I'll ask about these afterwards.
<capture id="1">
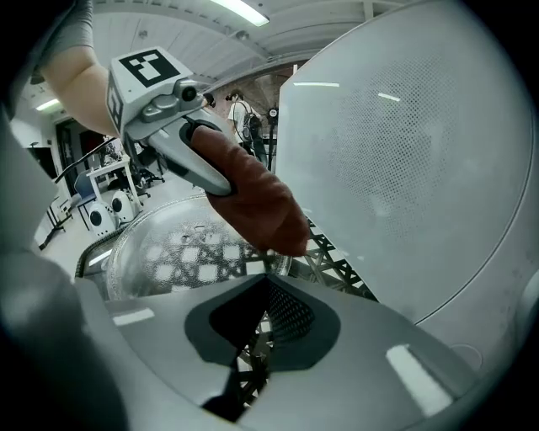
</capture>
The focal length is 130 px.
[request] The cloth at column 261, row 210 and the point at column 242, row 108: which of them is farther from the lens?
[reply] point at column 242, row 108
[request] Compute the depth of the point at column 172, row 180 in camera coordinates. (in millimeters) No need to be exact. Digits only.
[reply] 2846
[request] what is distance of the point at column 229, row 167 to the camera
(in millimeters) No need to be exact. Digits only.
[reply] 119
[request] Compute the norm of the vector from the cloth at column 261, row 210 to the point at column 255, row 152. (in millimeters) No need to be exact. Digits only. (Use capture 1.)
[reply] 1971
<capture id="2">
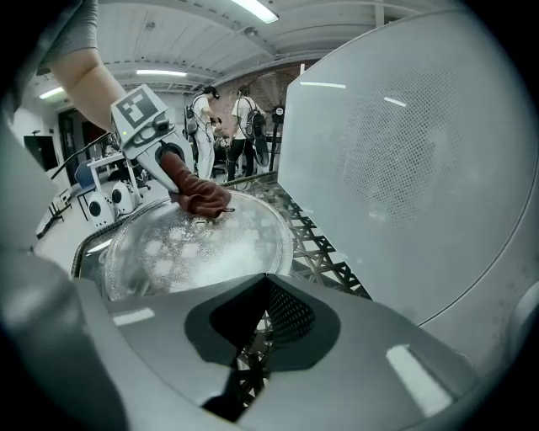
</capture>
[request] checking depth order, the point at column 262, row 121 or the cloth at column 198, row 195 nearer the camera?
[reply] cloth at column 198, row 195
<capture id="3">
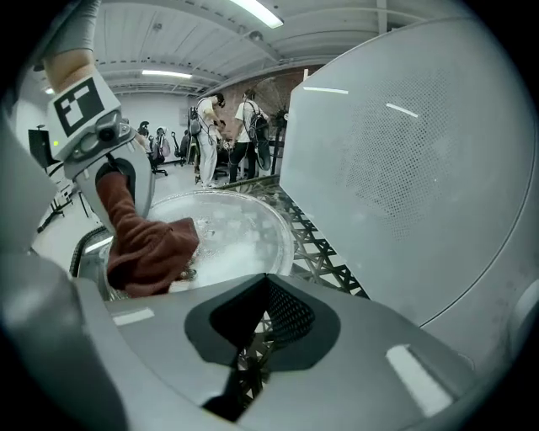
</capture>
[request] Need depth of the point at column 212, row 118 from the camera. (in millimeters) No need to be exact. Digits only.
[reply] 1561
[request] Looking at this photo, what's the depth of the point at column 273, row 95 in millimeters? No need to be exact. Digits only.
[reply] 2211
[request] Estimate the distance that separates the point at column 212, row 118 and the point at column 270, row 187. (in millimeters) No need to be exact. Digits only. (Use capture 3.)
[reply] 1952
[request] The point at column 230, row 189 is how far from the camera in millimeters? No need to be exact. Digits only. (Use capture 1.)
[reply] 129
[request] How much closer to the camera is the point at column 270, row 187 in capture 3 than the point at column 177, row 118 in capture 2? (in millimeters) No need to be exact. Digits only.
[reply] 3177
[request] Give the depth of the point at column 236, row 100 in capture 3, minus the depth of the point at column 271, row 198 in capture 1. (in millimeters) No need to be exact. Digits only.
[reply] 2681
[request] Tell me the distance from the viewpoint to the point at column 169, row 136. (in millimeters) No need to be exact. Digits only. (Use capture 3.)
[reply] 3356
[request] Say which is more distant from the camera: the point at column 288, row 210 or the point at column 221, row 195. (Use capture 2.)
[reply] point at column 288, row 210
